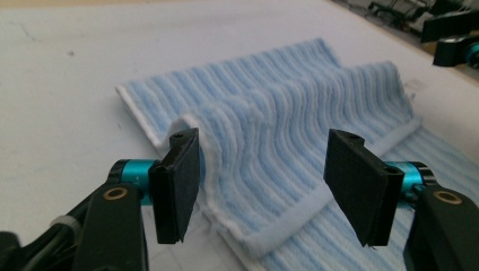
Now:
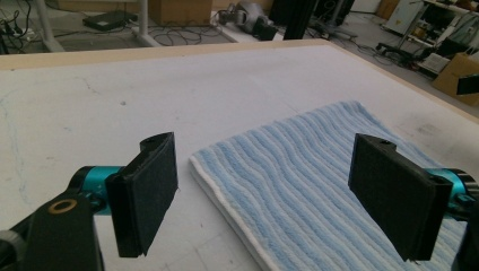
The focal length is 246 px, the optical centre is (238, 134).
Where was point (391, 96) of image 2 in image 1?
[379, 50]
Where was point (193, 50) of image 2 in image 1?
out of view
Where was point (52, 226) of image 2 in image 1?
on the gripper
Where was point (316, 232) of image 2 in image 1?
[288, 189]
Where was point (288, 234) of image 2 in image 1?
[257, 193]
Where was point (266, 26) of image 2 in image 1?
out of view
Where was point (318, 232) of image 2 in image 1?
[289, 189]
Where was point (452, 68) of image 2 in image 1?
hidden
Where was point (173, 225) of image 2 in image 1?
hidden
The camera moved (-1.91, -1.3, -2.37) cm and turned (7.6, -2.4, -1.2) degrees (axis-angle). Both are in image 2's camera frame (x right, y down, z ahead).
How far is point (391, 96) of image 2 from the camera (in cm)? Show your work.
In image 1: (379, 50)
Lens distortion: small
Without the rotation = (379, 50) rotated by (-7.6, 2.4, 1.2) degrees = (389, 86)
Parallax in y = 86 - 96 = -10 px
Pixels from centre = 86 - 134 = -48 px
Depth = (focal length · move down - pixels from centre · move ahead) / parallax = (246 · (-1.3) - (-48) · (-2.37)) / (-10) = (-319.8 - 113.76) / (-10) = -433.56 / (-10) = 43.4 cm
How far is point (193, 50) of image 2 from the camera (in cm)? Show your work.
In image 1: out of view, so can't triangulate
Depth by eye ≈ 41.1 cm
